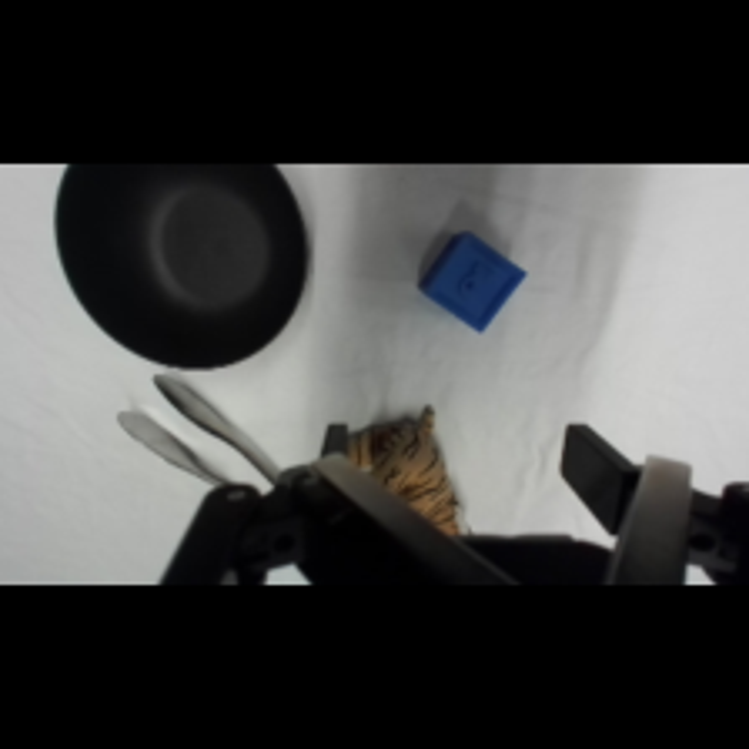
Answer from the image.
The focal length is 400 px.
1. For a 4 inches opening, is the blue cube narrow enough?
Yes.
